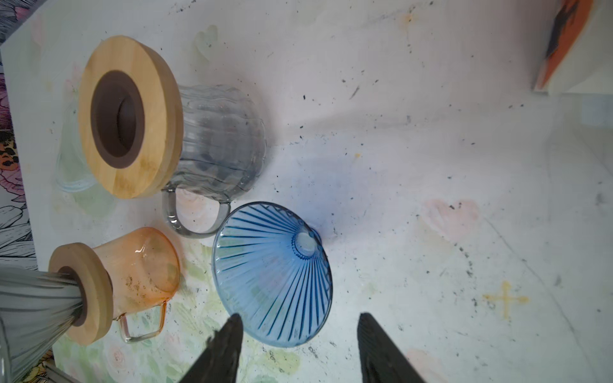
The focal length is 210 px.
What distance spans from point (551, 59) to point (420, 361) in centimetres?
22.5

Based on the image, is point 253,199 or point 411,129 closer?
point 411,129

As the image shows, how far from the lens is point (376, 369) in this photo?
72mm

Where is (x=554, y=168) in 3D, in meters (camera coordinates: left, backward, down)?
(-0.168, -0.142, -0.022)

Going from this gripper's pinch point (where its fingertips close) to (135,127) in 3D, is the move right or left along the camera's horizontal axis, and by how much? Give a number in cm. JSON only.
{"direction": "left", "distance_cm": 11.5}

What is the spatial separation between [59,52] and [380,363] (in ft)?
2.004

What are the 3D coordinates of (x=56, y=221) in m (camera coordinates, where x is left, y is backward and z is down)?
(0.508, -0.445, 0.034)

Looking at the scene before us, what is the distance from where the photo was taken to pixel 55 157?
41.7 cm

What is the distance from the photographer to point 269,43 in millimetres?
214

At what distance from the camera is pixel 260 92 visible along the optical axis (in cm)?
22.3

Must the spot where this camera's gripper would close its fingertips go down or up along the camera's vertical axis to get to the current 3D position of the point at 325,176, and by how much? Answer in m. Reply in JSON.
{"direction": "up", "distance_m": 0.073}

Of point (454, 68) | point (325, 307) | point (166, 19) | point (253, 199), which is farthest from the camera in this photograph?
point (166, 19)

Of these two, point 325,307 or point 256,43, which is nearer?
point 325,307

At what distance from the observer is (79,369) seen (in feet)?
1.556

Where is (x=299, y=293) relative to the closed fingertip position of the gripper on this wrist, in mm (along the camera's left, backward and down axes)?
(-1, -83, 20)

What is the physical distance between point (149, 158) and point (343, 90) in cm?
15.9

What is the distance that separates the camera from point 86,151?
0.166 metres

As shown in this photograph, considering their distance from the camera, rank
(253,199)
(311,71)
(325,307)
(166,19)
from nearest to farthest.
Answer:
1. (325,307)
2. (311,71)
3. (253,199)
4. (166,19)

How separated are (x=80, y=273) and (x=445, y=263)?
0.339m

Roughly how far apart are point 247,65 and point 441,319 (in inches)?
11.38

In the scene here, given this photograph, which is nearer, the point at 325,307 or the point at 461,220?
the point at 325,307

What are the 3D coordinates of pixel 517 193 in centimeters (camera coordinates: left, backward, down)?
(-15.3, -15.1, -0.6)

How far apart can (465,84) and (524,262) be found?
4.99 inches

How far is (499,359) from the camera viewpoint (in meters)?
0.165

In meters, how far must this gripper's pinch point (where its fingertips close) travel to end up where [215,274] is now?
0.094

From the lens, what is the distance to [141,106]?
13.6cm

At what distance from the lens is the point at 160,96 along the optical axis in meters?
0.128
